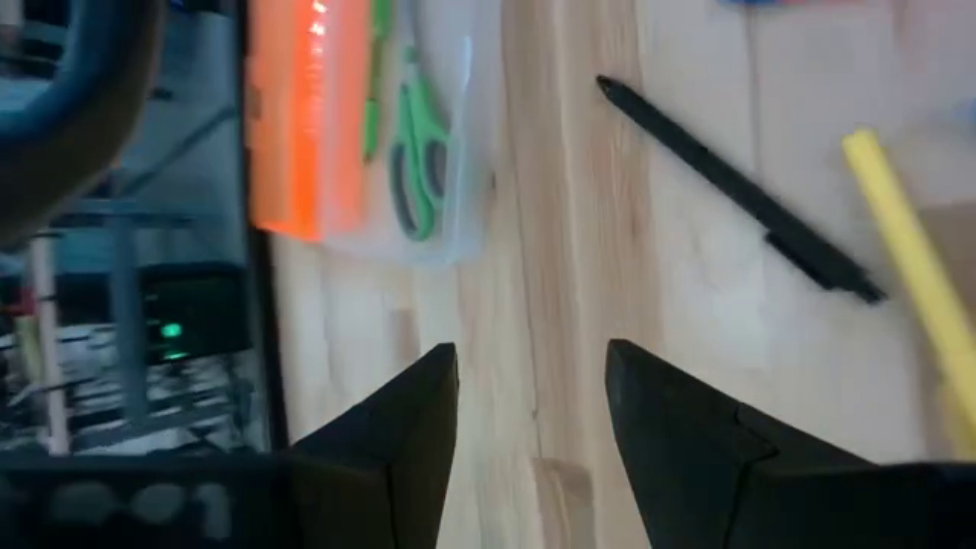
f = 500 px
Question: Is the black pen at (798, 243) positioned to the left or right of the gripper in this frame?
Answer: Confirmed: right.

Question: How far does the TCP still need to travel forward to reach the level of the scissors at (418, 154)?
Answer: Around 22 centimeters forward.

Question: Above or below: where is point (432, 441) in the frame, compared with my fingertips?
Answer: In the frame, point (432, 441) is below the fingertips.

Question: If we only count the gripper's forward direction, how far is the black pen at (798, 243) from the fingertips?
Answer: 7 centimeters forward.

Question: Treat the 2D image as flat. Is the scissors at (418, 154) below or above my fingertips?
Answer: In the 2D image, the scissors at (418, 154) is above the fingertips.

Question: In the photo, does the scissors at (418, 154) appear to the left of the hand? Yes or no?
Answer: Yes

